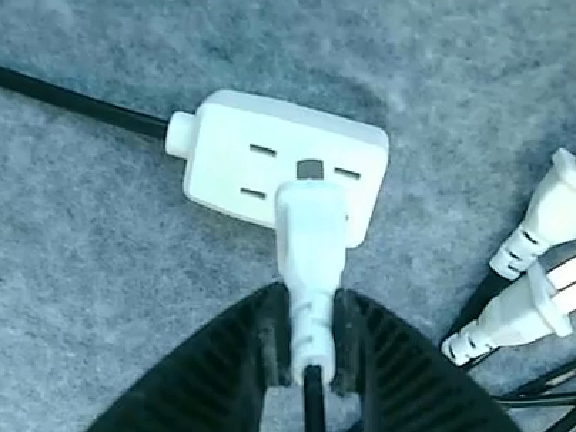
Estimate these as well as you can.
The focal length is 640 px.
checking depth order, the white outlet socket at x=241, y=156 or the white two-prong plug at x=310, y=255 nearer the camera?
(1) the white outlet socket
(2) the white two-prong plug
(2) the white two-prong plug
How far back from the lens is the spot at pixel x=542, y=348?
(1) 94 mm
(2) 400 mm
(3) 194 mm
(3) 194 mm
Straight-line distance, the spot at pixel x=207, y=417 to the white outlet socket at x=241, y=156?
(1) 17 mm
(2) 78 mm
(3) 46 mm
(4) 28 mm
(2) 78 mm
